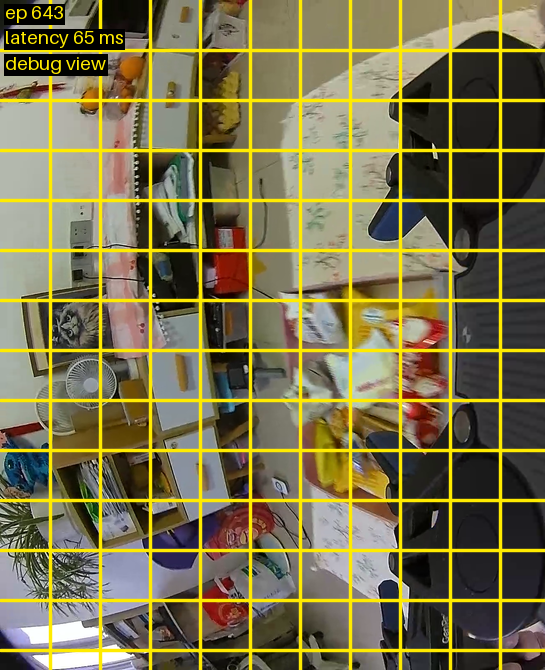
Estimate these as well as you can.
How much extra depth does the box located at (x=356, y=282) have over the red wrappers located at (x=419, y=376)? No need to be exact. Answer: In this image, the box located at (x=356, y=282) is behind the red wrappers located at (x=419, y=376) by roughly 6 cm.
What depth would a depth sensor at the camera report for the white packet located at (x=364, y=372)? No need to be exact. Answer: From the lens, the white packet located at (x=364, y=372) is about 27 cm away.
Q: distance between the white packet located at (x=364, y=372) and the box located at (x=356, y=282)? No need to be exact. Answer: As the crow flies, the white packet located at (x=364, y=372) to the box located at (x=356, y=282) is 8 cm.
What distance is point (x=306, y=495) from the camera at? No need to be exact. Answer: From where the picture was taken, point (x=306, y=495) is about 103 cm away.
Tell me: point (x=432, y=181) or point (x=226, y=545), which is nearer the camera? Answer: Between point (x=226, y=545) and point (x=432, y=181), the nearer to the camera turns out to be point (x=432, y=181).
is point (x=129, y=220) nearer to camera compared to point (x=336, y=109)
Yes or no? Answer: no
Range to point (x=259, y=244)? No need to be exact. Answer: The picture puts point (x=259, y=244) at a depth of 99 cm.
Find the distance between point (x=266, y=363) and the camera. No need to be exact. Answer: From where the picture was taken, point (x=266, y=363) is about 108 cm away.
